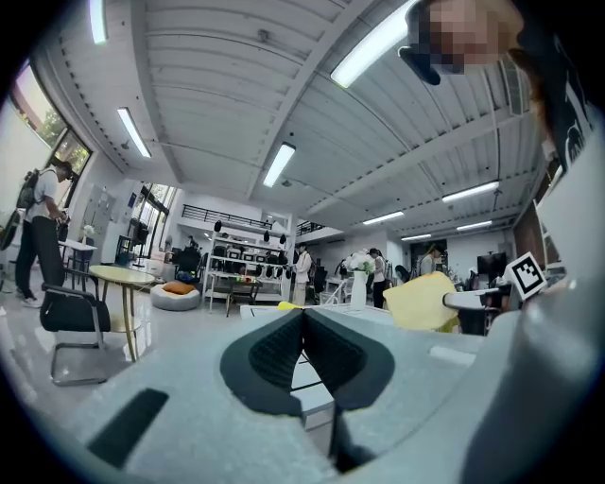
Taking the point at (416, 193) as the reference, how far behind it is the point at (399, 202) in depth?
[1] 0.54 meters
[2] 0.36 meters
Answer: [1]
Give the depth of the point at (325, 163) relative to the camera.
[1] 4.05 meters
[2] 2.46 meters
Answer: [2]
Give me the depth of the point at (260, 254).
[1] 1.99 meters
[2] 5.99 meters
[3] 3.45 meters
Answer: [3]
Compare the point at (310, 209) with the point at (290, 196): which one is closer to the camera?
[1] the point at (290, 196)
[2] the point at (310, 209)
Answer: [1]
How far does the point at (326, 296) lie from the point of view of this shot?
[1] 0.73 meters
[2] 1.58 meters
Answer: [1]
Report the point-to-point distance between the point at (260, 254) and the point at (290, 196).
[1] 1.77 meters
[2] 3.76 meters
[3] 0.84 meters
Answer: [1]
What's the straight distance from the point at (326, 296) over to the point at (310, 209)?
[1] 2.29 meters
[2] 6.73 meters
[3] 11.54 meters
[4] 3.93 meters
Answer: [4]
